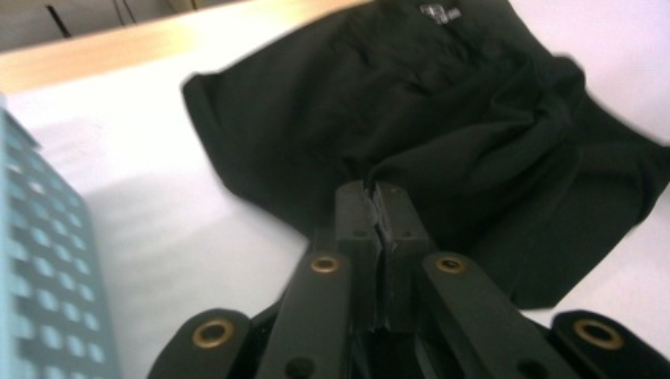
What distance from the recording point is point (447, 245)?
0.200m

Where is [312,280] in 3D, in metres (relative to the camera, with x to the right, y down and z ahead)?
(-0.005, 0.018, 0.068)

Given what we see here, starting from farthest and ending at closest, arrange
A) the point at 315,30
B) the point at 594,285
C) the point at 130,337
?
the point at 315,30, the point at 594,285, the point at 130,337

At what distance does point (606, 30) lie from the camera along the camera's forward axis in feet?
1.175

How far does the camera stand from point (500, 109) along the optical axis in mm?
258

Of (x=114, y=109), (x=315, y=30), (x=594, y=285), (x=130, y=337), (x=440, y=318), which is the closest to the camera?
(x=440, y=318)

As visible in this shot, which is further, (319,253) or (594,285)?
(594,285)

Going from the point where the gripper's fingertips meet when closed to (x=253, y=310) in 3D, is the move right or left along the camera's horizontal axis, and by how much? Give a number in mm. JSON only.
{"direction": "left", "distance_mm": 54}

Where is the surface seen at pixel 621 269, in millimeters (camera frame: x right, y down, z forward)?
(177, 49, 211)

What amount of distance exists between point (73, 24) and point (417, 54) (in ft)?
5.284

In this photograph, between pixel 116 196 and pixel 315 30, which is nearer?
pixel 116 196

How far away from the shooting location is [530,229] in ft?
0.691

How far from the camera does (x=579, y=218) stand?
224 millimetres

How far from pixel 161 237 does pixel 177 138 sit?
8.0cm

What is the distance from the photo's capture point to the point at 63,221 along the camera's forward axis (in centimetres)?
16.8

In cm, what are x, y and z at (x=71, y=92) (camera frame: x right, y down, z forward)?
(-20.9, -7.7, 27.0)

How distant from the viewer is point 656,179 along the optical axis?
0.774 feet

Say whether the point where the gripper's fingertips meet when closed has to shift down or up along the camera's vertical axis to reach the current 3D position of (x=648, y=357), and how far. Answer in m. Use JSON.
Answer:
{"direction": "down", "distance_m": 0.017}

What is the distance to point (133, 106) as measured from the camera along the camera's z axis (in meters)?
0.264

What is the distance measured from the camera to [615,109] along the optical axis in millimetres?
292

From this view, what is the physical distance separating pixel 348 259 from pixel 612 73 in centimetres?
37.5

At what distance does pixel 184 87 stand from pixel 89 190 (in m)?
0.102

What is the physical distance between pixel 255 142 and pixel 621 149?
27.0 cm

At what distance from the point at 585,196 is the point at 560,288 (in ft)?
0.240

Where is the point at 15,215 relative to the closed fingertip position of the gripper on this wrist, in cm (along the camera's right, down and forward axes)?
(-12.6, 0.2, 1.0)

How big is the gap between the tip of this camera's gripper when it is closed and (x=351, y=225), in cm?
2.5

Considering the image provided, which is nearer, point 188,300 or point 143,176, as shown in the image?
point 188,300
